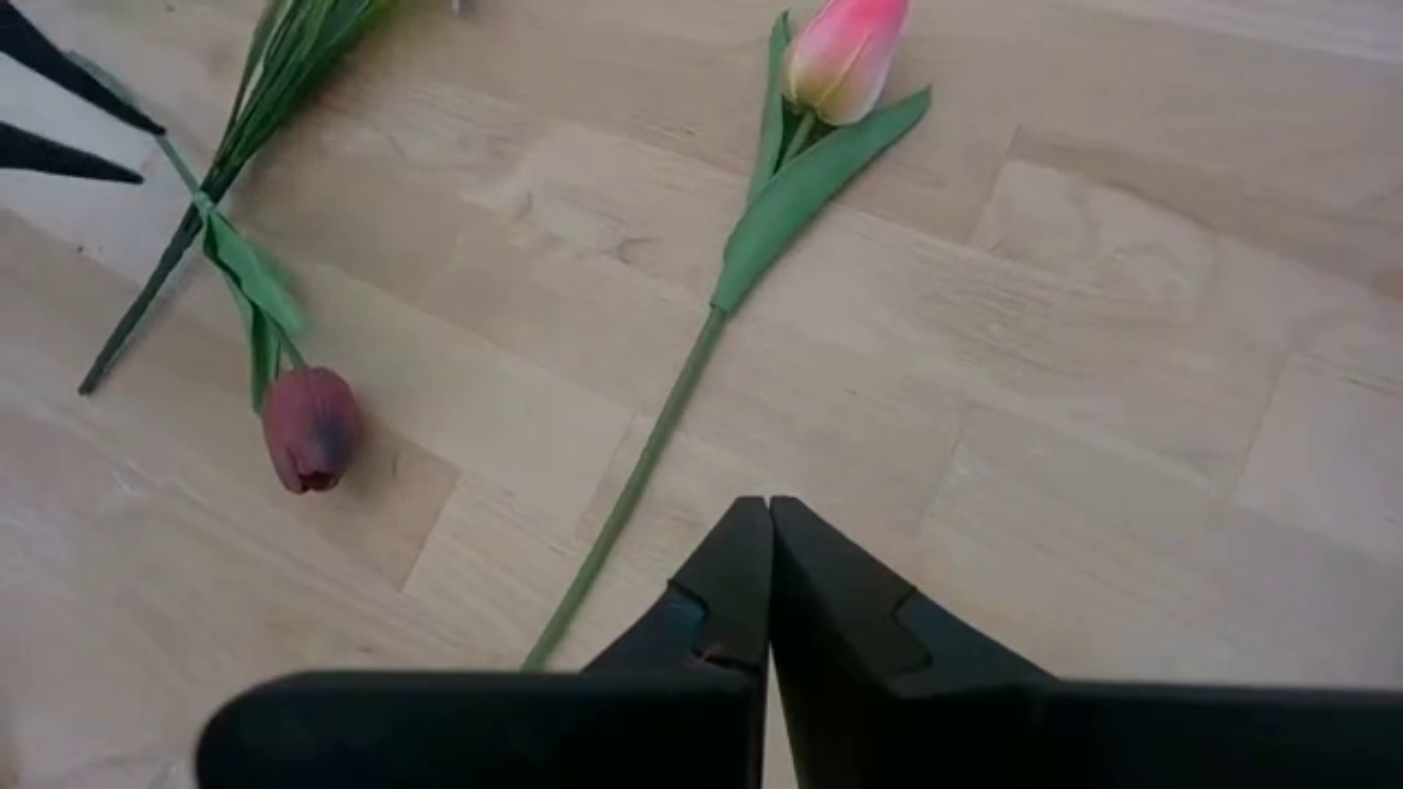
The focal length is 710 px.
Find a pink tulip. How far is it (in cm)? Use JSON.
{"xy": [845, 53], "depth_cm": 21.9}
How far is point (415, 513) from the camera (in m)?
0.26
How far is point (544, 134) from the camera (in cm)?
28.6
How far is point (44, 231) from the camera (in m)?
0.35
